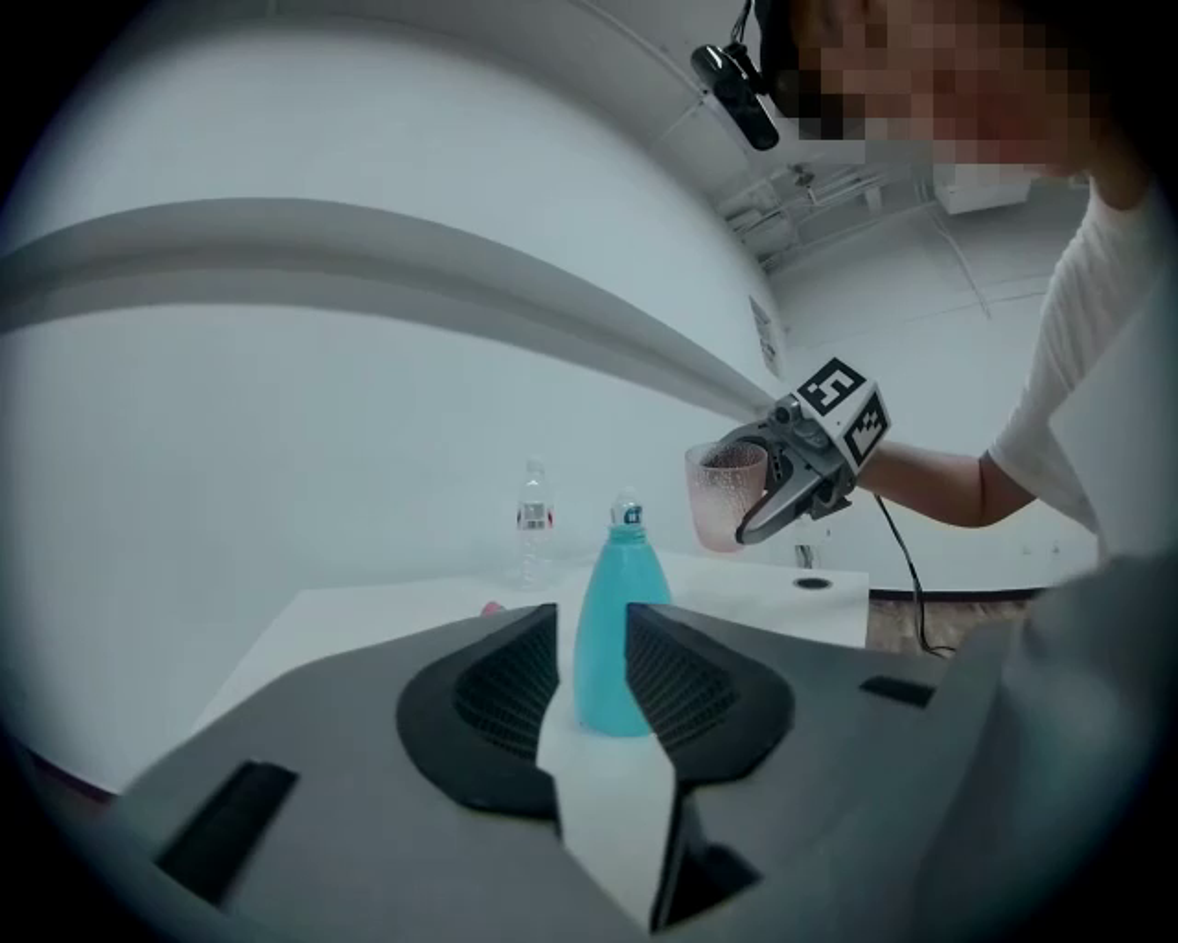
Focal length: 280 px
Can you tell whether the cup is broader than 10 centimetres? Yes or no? no
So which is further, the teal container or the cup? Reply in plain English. Comparing how far the teal container and the cup are from the camera, the farther is the cup.
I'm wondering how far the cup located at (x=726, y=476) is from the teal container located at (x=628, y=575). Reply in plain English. Between the teal container located at (x=628, y=575) and the cup located at (x=726, y=476), the distance is 12.0 centimetres.
